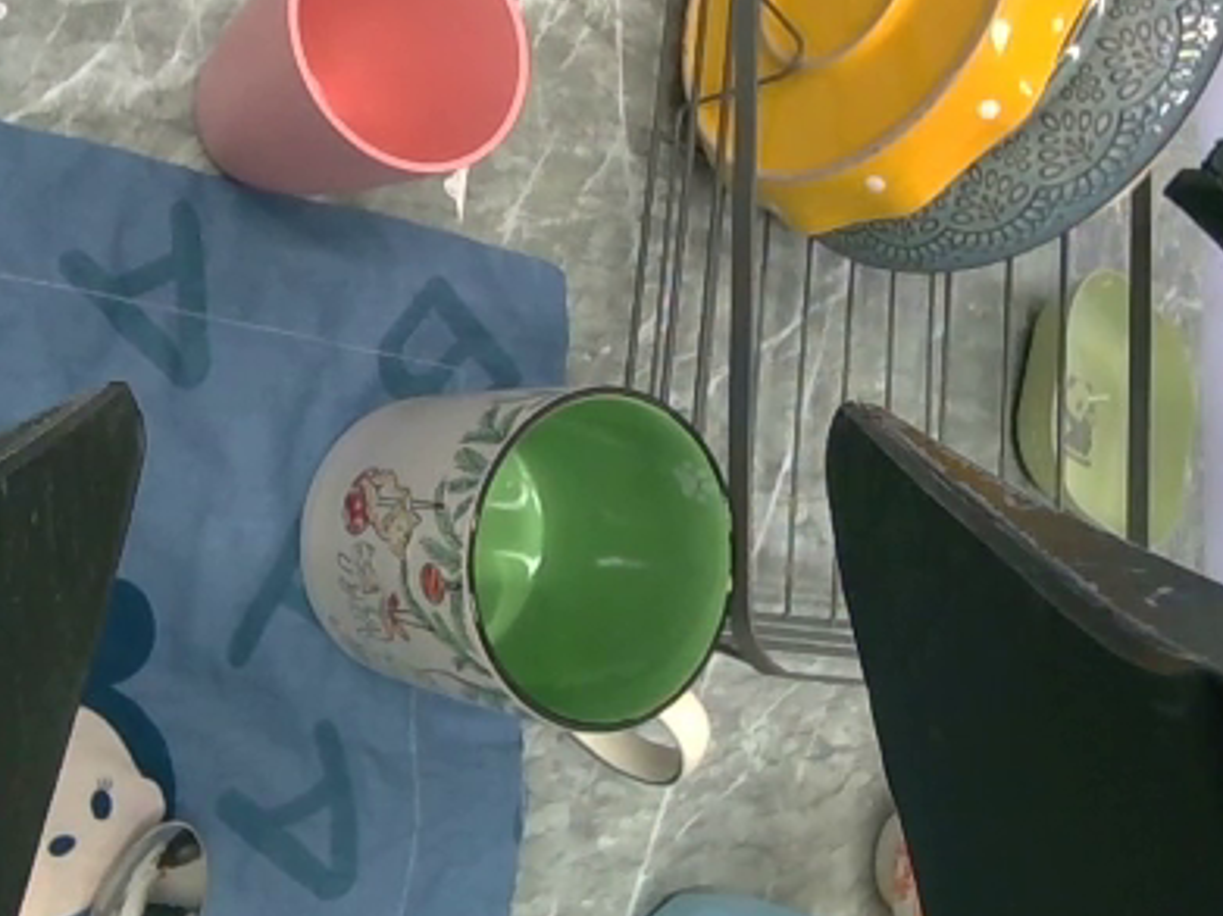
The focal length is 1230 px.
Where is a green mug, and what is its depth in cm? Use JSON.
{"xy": [520, 548], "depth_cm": 45.3}
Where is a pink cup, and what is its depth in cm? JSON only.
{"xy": [376, 67], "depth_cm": 41.0}
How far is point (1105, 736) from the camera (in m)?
0.08
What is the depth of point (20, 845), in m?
0.12
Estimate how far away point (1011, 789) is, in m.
0.09
